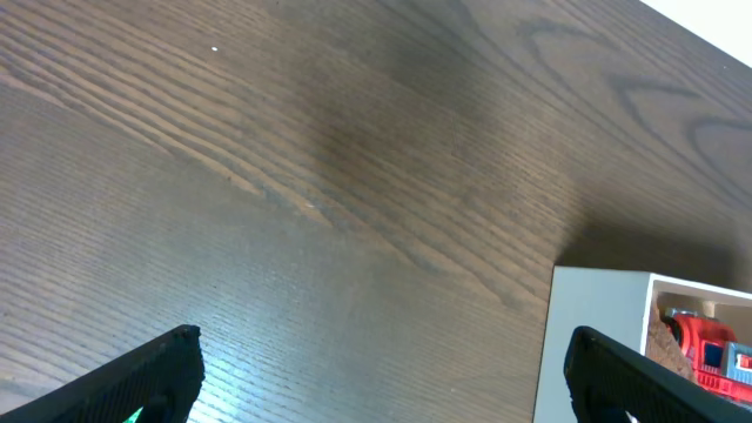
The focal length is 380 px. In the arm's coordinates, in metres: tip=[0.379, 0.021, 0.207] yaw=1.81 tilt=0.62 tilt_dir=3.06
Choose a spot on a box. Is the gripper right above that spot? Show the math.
Box: at (602, 299)
Spot straight below the gripper: (319, 287)
Gap right in the image ≈ 0.204 m
Gap up in the image ≈ -0.006 m
Image right, in the arm's axes = (cos(yaw), sin(yaw)) = (cos(1.81), sin(1.81)) = (-0.237, 0.972)
Image up, in the arm's axes = (-sin(yaw), cos(yaw)) = (-0.972, -0.237)
Move = gap right × image right + gap up × image up = 0.204 × (-0.237, 0.972) + (-0.006) × (-0.972, -0.237) = (-0.043, 0.200) m
Goal = tip + move = (0.379, 0.021) + (-0.043, 0.200) = (0.336, 0.221) m
Length of the move = √((-0.043)² + 0.200²) = 0.205 m
Lined up (within 0.02 m)? 0.205 ≥ 0.02, so no
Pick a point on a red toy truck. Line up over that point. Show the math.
Red toy truck: at (719, 356)
Spot straight below the gripper: (319, 287)
Gap right in the image ≈ 0.311 m
Gap up in the image ≈ -0.052 m
Image right, in the arm's axes = (cos(yaw), sin(yaw)) = (cos(1.81), sin(1.81)) = (-0.237, 0.972)
Image up, in the arm's axes = (-sin(yaw), cos(yaw)) = (-0.972, -0.237)
Move = gap right × image right + gap up × image up = 0.311 × (-0.237, 0.972) + (-0.052) × (-0.972, -0.237) = (-0.023, 0.315) m
Goal = tip + move = (0.379, 0.021) + (-0.023, 0.315) = (0.356, 0.336) m
Length of the move = √((-0.023)² + 0.315²) = 0.316 m
Lined up before the move (within 0.02 m)? 0.316 ≥ 0.02, so no
